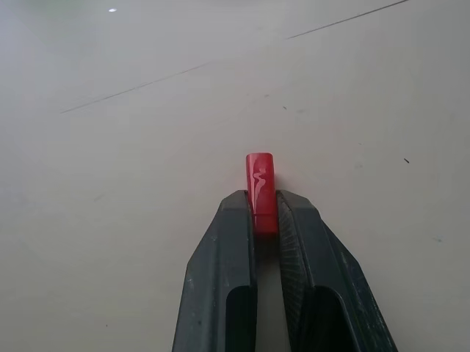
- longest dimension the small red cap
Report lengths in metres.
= 0.029
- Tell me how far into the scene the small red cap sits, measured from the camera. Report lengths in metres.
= 0.097
